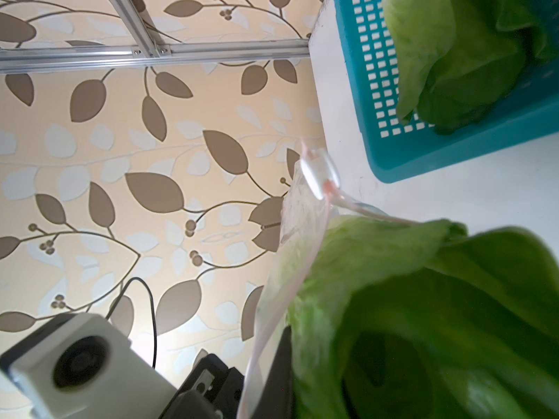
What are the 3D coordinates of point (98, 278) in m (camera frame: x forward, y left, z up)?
(0.655, 0.463, -0.165)

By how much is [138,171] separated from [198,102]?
240 millimetres

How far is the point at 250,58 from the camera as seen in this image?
0.689 metres

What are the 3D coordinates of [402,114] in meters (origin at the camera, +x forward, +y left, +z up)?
(0.198, -0.110, 0.079)

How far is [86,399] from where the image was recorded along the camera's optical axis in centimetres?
12.5

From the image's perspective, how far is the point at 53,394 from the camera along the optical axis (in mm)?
115

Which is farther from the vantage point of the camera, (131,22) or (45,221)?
(45,221)

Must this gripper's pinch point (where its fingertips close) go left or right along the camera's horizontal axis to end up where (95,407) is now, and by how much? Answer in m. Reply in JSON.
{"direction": "left", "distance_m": 0.100}

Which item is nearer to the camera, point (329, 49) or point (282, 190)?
point (329, 49)

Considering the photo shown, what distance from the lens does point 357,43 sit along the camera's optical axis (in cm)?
25.7

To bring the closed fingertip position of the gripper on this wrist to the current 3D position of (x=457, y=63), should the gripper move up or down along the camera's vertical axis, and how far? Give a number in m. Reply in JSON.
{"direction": "up", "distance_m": 0.143}

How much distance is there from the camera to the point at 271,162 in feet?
2.294

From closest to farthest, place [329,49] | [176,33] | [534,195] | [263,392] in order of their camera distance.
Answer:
[263,392] → [534,195] → [329,49] → [176,33]

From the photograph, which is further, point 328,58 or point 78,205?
point 78,205

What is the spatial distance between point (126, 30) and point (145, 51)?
0.050 m

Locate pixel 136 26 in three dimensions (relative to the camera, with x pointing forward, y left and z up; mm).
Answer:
(546, 315, 381)

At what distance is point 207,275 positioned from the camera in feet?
2.248

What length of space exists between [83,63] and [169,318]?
0.660 metres

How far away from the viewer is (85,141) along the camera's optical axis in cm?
65.0

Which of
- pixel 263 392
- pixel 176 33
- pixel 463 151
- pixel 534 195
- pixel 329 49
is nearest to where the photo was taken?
pixel 263 392

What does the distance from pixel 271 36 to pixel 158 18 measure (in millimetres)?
275

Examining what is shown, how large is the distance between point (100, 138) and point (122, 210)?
0.601 feet

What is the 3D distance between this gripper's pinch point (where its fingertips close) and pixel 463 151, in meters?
0.150

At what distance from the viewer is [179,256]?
676 mm

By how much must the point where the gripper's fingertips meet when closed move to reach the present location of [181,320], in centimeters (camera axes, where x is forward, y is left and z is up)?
(58.5, 27.5, -23.5)

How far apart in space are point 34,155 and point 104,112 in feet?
0.623

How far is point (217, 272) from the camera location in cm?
68.8
